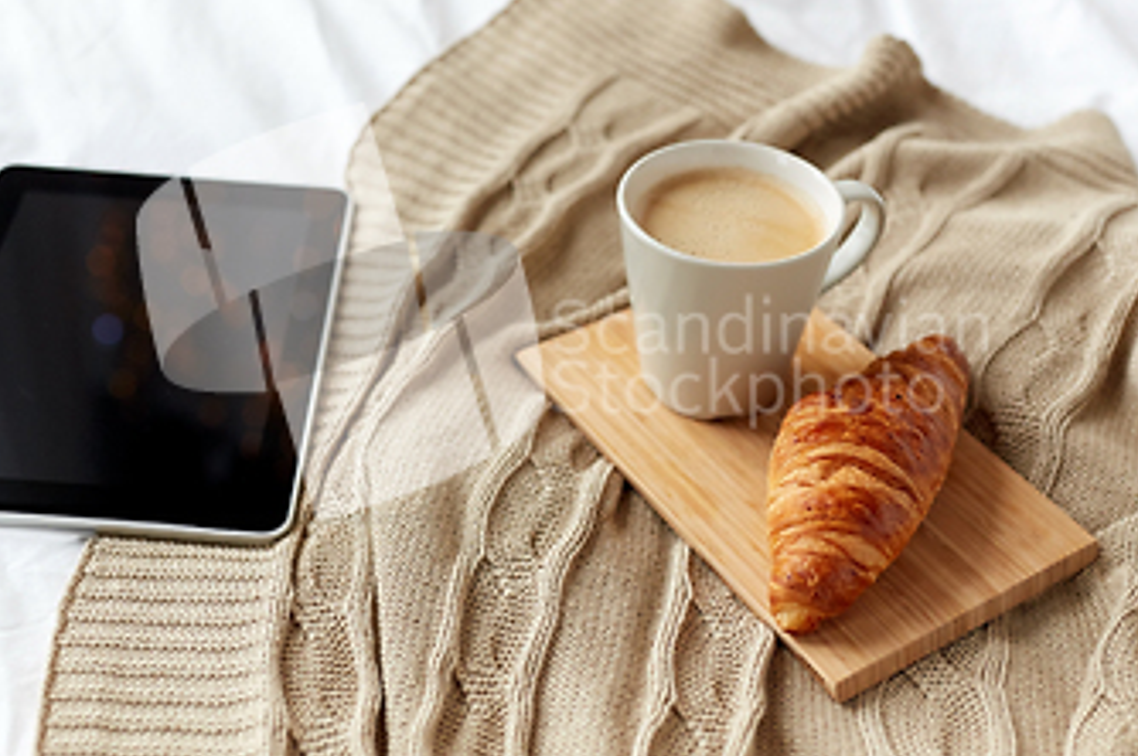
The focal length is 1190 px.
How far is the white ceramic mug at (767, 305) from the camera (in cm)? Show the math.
Endpoints: (743, 140), (743, 416)
True size ≈ 13.6 cm
Size in the image = 416 − 140 = 276 px
Depth = focal length × true size ÷ size in the image = 1190 × 13.6 ÷ 276 = 58.6 cm
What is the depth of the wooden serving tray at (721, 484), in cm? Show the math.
Endpoints: (611, 313), (936, 652)
True size ≈ 22.2 cm
Size in the image = √((936 − 611)² + (652 − 313)²) = 470 px
Depth = focal length × true size ÷ size in the image = 1190 × 22.2 ÷ 470 = 56.2 cm
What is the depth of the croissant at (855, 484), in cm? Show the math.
Endpoints: (890, 352), (811, 633)
True size ≈ 12.8 cm
Size in the image = √((890 − 811)² + (633 − 352)²) = 292 px
Depth = focal length × true size ÷ size in the image = 1190 × 12.8 ÷ 292 = 52.2 cm
